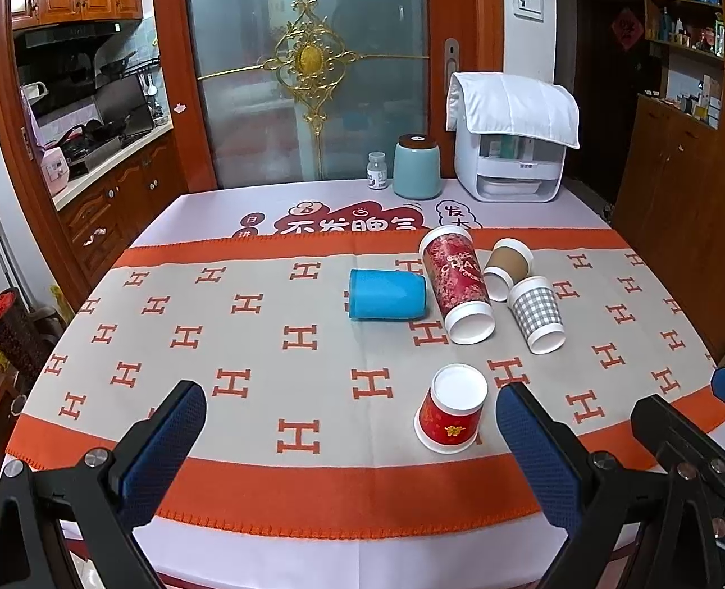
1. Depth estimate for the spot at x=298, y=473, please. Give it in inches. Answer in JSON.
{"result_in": 12.6}
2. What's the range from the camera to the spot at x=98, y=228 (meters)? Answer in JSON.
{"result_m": 1.310}
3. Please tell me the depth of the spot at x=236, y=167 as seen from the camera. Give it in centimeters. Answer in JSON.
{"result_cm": 89.9}
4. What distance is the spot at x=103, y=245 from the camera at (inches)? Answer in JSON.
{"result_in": 53.0}
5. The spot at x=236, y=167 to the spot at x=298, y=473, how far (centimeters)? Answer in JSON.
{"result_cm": 85.3}
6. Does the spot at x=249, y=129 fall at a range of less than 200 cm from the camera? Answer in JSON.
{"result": true}
